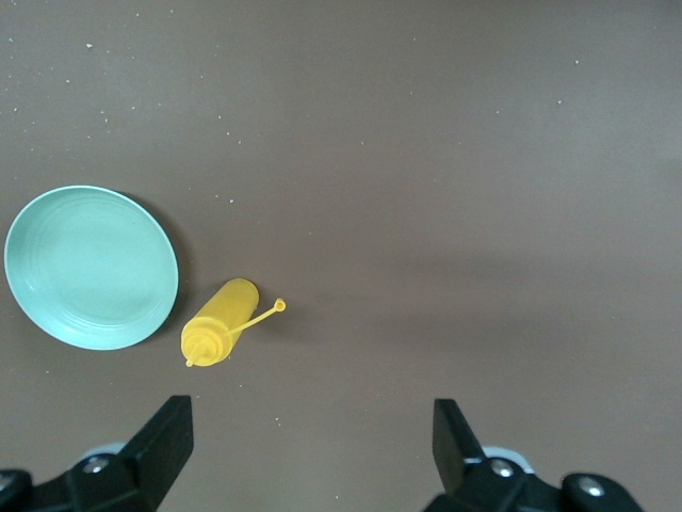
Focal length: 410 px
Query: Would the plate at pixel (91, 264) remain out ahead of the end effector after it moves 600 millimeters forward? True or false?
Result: false
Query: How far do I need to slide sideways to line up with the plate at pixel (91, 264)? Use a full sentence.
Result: Centering the tool tip on the plate at pixel (91, 264) calls for a sideways translation of 293 millimeters to the left.
